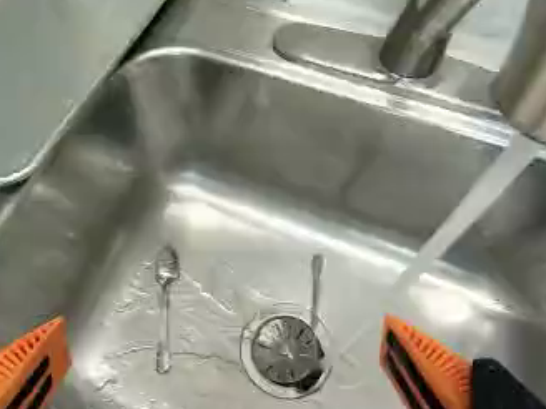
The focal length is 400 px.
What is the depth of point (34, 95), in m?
0.38
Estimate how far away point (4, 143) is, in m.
0.35
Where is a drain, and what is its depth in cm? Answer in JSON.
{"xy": [282, 353], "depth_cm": 48.8}
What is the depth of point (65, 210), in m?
0.39
